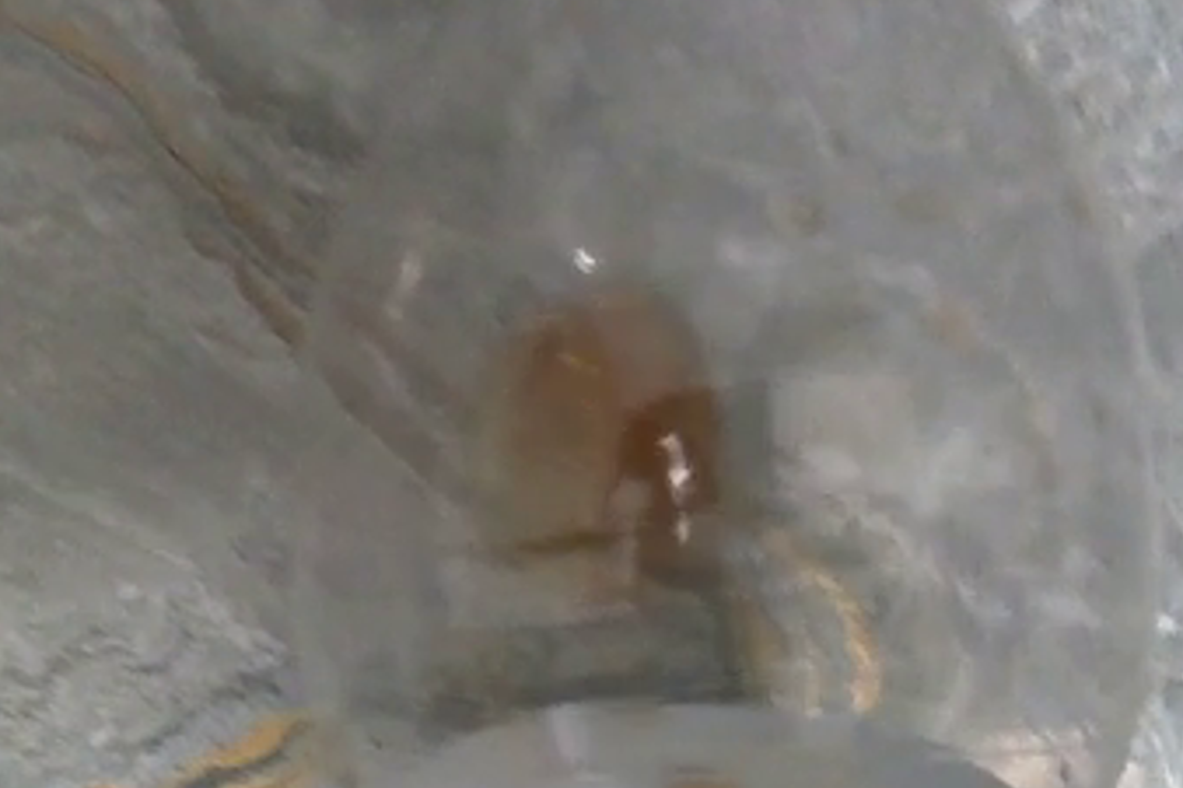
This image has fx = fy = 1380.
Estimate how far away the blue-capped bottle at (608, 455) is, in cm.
14.3
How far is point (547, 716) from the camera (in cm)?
14.2
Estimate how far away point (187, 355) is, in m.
0.134
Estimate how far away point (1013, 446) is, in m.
0.141
